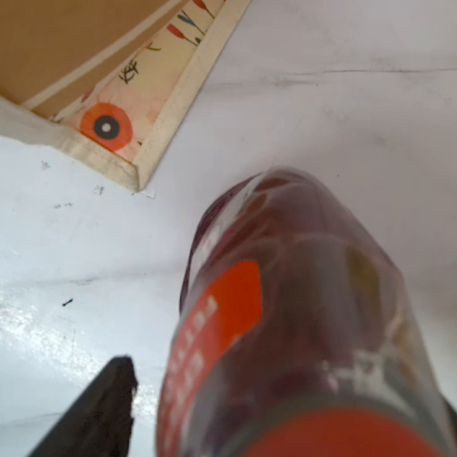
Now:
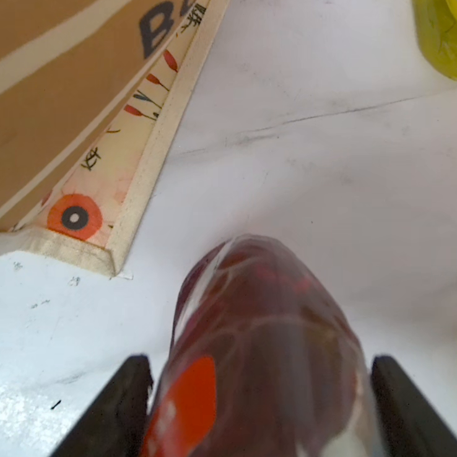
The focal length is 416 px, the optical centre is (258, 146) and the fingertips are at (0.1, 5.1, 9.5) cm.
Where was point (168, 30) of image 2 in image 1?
out of view
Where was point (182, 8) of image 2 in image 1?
out of view
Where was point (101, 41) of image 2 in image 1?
out of view
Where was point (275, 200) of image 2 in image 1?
[305, 149]
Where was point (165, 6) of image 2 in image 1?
out of view
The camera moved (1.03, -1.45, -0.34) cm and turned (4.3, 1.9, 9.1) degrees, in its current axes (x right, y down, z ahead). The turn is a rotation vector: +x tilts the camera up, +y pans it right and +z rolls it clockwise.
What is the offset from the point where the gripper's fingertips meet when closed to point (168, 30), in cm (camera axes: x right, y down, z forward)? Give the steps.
Match in image 1: out of view, so can't triangulate
Estimated depth ≈ 13.9 cm
Right of the camera ≈ -3.0 cm
Down from the camera ≈ -3.6 cm
Offset = (right, down, depth) − fingertips = (-3.0, -3.6, 13.9) − (0.1, 5.1, 9.5) = (-3.1, -8.7, 4.4) cm
If I closed now, would that point be between the fingertips? no
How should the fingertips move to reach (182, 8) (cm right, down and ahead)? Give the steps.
Match in image 1: out of view, so can't triangulate
Estimated depth ≈ 13.5 cm
Right of the camera ≈ -2.5 cm
Down from the camera ≈ -4.2 cm
Offset = (right, down, depth) − fingertips = (-2.5, -4.2, 13.5) − (0.1, 5.1, 9.5) = (-2.6, -9.3, 4.0) cm
If I closed now, would that point be between the fingertips? no
